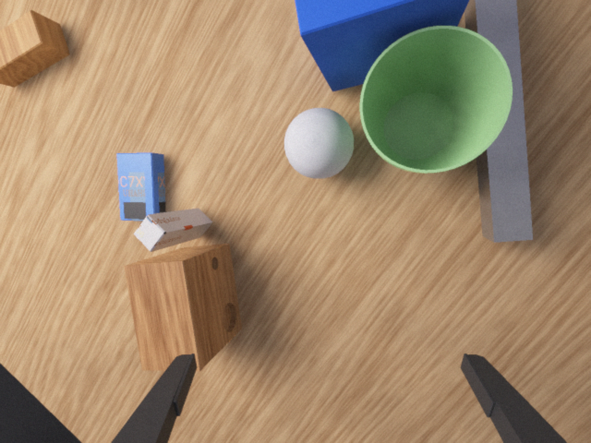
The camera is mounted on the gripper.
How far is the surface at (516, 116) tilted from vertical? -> 90°
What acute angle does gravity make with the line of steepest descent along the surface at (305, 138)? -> 79°
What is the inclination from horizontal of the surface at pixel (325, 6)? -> 0°
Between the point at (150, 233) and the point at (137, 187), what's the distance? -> 68 millimeters
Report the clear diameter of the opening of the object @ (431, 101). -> 58 millimeters
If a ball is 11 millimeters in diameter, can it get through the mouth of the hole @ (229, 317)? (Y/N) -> Y
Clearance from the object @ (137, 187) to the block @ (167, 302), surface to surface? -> 25 millimeters
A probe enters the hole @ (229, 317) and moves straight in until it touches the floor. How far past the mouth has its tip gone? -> 5 millimeters
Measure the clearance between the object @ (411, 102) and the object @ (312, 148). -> 12 millimeters
